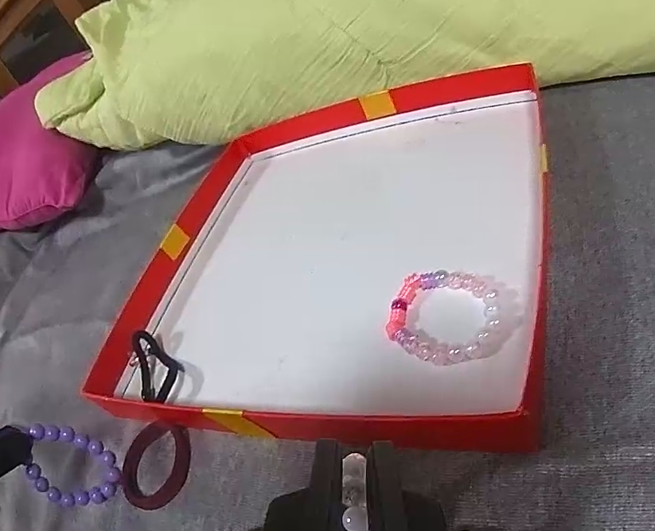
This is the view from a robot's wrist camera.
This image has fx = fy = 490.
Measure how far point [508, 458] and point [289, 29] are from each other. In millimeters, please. 365 mm.
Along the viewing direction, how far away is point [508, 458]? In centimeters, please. 16 cm.
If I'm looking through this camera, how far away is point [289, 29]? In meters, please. 0.38 m.
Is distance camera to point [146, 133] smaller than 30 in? Yes.
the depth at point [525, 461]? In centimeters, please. 16 cm.
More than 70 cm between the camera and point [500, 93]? No.
